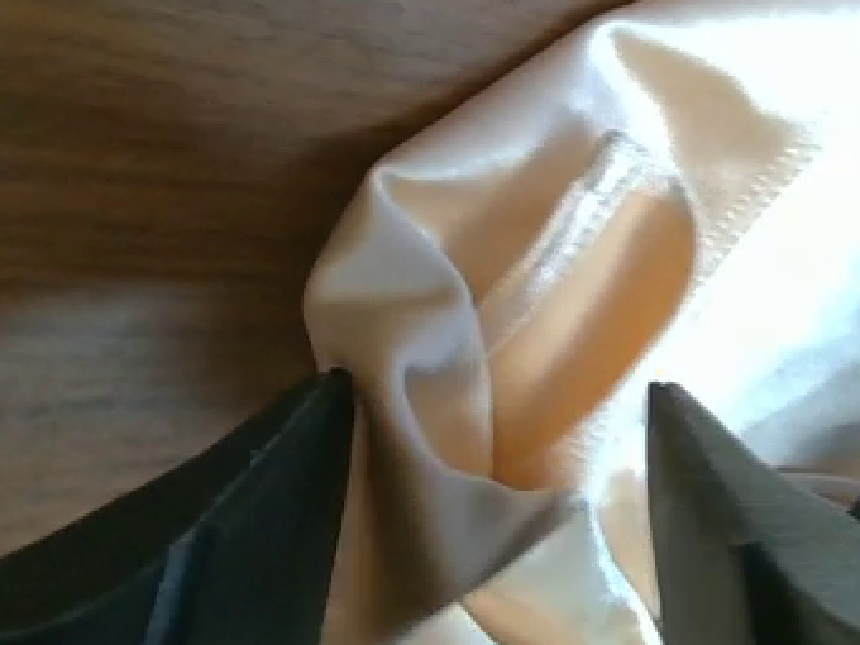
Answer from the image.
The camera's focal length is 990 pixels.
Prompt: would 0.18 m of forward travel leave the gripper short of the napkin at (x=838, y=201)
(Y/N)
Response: N.

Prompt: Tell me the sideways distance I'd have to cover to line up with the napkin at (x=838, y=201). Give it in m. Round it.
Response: Right 0.08 m.

